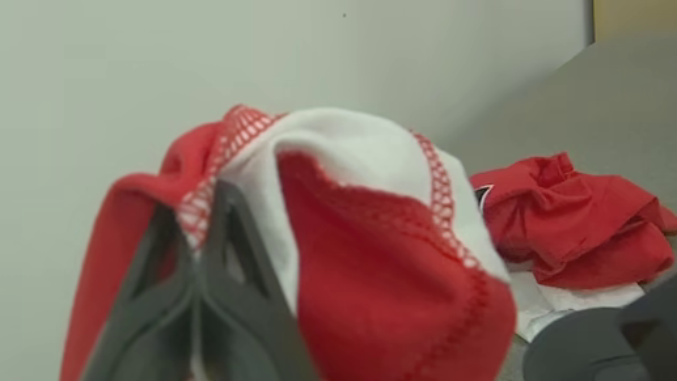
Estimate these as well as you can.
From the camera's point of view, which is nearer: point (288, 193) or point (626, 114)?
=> point (288, 193)
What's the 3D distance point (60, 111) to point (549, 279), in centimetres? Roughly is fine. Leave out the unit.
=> 46
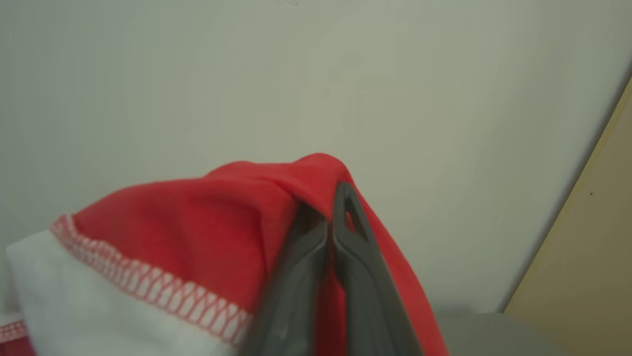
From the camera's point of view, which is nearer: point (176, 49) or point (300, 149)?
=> point (176, 49)
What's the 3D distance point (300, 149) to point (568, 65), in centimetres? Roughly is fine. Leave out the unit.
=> 54
